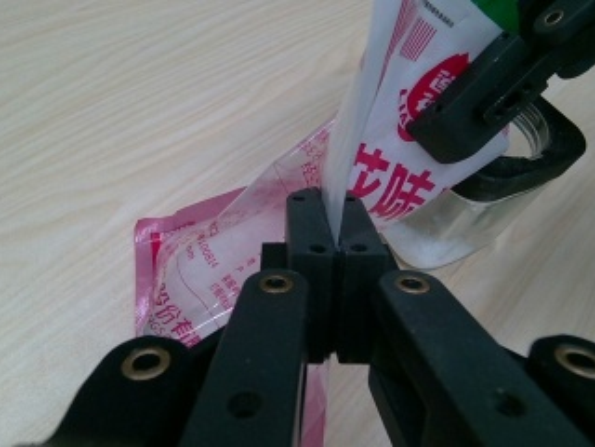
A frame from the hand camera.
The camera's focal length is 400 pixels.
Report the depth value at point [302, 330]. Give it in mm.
63 mm
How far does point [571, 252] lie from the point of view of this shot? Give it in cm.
25.4 cm
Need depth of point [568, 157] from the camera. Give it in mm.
175 mm
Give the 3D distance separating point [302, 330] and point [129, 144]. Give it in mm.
225 mm
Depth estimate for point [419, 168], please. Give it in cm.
13.7 cm
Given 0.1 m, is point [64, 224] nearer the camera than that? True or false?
False
